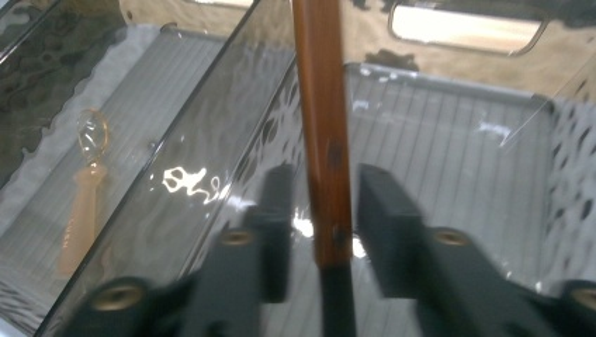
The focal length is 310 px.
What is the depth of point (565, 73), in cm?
18.8
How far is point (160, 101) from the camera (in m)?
0.26
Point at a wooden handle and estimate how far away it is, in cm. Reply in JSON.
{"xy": [79, 232], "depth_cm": 20.8}
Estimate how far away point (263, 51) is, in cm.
20.7
